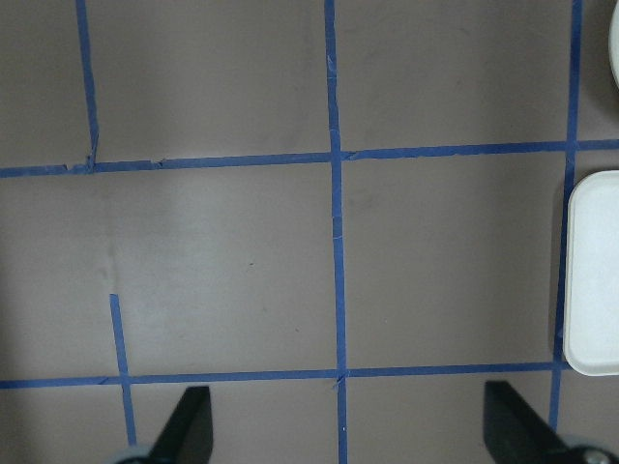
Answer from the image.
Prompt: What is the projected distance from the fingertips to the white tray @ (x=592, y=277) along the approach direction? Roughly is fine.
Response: 32 cm

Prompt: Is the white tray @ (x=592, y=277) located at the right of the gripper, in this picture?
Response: Yes

